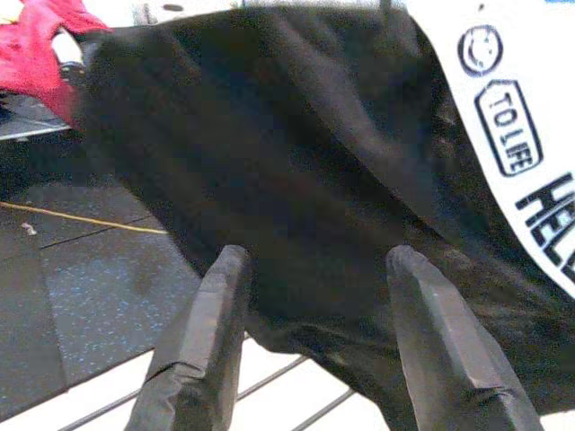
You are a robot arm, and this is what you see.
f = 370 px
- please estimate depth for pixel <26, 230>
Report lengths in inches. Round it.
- 41 inches.
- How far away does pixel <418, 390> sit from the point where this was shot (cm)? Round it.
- 7 centimetres.
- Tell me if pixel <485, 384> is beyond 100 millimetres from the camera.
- No.
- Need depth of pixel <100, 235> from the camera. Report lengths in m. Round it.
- 1.07 metres.
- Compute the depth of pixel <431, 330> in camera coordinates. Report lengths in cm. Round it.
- 7 centimetres.
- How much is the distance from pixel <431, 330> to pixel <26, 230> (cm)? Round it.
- 126 centimetres.
